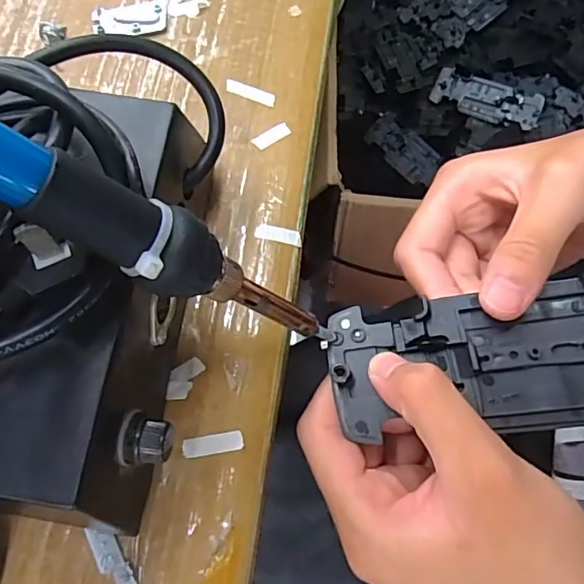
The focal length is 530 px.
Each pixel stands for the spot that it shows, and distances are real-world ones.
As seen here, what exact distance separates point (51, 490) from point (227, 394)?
0.071 metres

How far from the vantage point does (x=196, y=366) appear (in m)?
0.193

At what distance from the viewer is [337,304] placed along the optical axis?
808mm

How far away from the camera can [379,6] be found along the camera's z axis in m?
0.772

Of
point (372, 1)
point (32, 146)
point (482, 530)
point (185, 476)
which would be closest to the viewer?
point (32, 146)

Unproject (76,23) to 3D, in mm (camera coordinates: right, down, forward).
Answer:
(-101, -126, 230)

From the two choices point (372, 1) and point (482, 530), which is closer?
point (482, 530)

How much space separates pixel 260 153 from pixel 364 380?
0.101m

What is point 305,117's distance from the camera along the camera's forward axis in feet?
0.749

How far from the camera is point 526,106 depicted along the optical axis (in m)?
0.650

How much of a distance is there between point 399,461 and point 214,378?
7.4 cm

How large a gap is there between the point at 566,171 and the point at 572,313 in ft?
0.161

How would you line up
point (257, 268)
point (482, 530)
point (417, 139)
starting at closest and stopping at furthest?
point (482, 530) < point (257, 268) < point (417, 139)

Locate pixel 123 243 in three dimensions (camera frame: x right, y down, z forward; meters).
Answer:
(-0.040, -0.011, 0.121)

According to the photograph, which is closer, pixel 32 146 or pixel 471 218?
pixel 32 146

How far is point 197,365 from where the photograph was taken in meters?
0.193

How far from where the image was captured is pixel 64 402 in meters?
0.137

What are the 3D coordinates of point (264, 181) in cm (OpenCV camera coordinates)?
(-1.2, -4.6, 21.7)

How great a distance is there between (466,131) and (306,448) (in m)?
0.579

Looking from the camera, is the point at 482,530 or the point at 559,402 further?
the point at 559,402

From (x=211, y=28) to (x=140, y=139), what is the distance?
10.8 cm

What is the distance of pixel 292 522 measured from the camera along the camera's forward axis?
373 millimetres

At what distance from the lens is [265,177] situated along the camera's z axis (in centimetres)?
21.8
